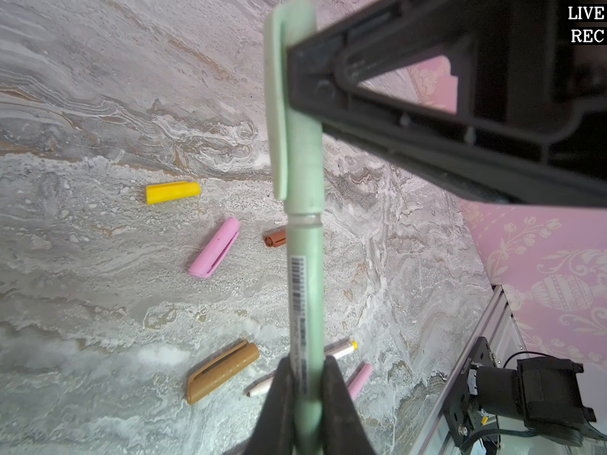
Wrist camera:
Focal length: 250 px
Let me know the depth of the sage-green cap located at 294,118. Approximately 73 mm.
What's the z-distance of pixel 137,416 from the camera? About 172 mm from the camera.
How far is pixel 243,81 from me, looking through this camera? Its depth is about 298 mm.
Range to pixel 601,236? I'd say 494 mm.
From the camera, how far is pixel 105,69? Looks like 212 mm.
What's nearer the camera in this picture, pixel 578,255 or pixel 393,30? Pixel 393,30 is closer to the camera.
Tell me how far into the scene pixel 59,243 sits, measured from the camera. Roughly 170 mm from the viewpoint.
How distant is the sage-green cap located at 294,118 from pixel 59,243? About 187 mm, straight-line.
